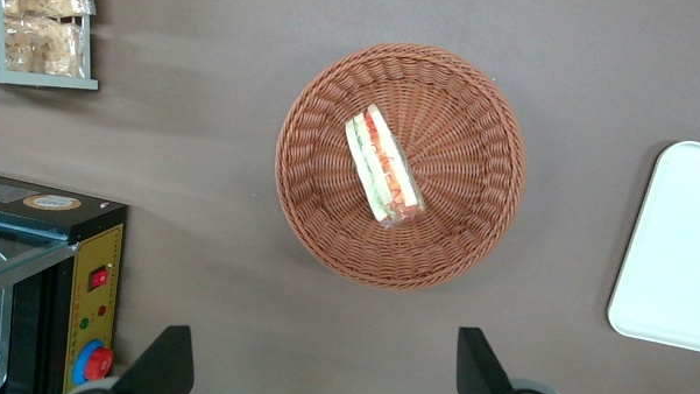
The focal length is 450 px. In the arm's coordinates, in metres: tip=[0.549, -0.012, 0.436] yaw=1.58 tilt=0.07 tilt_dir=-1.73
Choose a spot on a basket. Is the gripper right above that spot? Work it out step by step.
Basket: at (301, 206)
Spot straight below the gripper: (371, 192)
Offset right in the image: about -0.091 m
Offset up in the image: about -0.031 m
Image right, in the arm's axes = (cos(yaw), sin(yaw)) = (cos(1.58), sin(1.58)) = (-0.009, 1.000)
Image up, in the arm's axes = (-sin(yaw), cos(yaw)) = (-1.000, -0.009)
Move = offset right * image right + offset up * image up = -0.091 * (-0.009, 1.000) + (-0.031) * (-1.000, -0.009) = (0.032, -0.091) m
New position = tip + move = (0.549, -0.012) + (0.032, -0.091) = (0.581, -0.103) m
Distance to move = sqrt(0.032^2 + (-0.091)^2) = 0.096 m
Lined up (within 0.02 m)? 0.096 >= 0.02, so no
